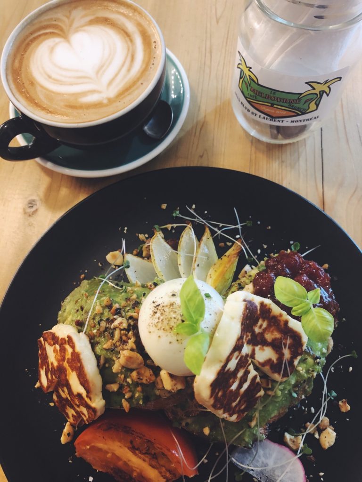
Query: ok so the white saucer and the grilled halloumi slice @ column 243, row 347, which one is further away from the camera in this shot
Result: the white saucer
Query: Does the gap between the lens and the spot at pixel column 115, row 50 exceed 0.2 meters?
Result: yep
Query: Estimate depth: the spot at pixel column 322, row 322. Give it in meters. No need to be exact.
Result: 0.42 meters
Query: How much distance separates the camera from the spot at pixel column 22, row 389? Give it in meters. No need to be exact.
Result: 0.48 meters
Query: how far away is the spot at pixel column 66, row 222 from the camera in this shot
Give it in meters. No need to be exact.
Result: 0.52 meters
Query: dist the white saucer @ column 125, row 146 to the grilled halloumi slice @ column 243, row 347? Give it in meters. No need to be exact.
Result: 0.21 meters
